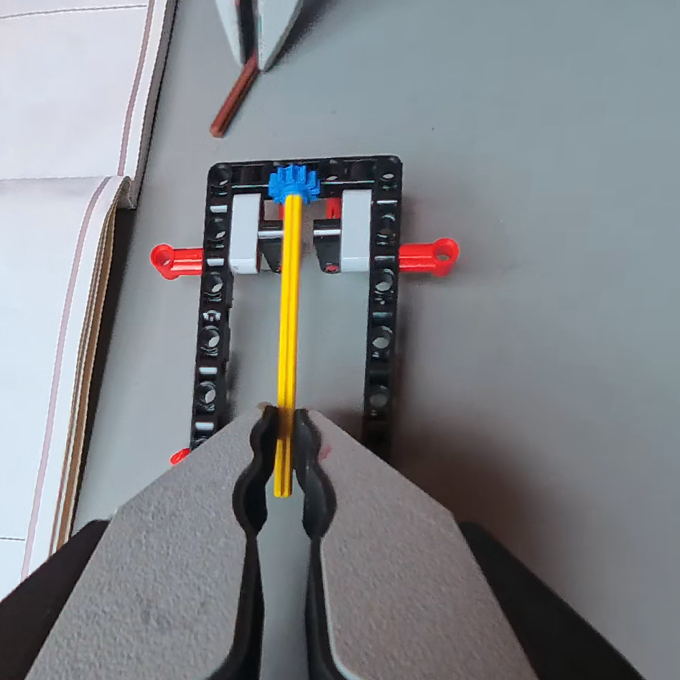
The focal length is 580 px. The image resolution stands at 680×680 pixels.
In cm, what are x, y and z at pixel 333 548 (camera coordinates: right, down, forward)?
(-0.1, 3.3, 8.5)

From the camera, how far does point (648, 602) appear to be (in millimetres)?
139

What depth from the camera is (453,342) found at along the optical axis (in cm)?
17.9

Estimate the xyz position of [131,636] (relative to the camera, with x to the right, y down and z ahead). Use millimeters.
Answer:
(-27, 39, 66)

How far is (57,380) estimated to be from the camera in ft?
0.553

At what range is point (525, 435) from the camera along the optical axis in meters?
0.163

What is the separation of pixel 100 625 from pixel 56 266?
0.145 metres

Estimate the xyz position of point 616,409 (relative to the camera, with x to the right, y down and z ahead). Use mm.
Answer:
(75, 22, 165)

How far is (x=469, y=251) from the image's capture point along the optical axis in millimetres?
195

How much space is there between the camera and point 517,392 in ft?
0.556

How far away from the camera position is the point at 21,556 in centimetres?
14.7

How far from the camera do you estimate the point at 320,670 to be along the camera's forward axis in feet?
0.215

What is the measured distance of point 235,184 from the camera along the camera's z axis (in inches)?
7.10
